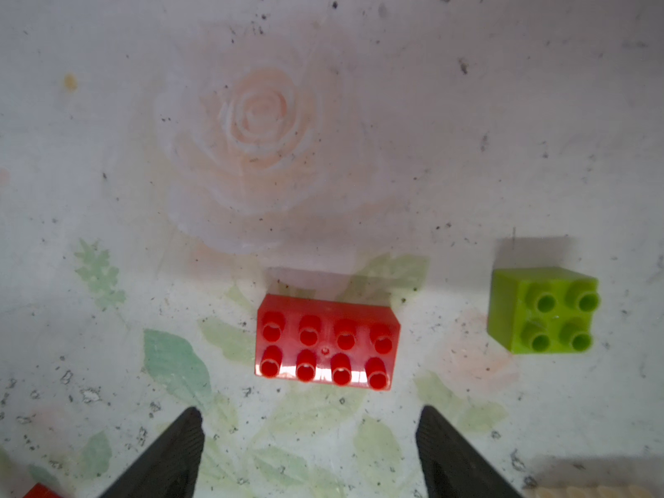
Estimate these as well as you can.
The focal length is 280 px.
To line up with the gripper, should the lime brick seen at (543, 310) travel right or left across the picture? Left
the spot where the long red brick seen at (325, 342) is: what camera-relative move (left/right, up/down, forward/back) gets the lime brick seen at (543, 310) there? 9.1 cm left; 1.6 cm down; 1.0 cm forward
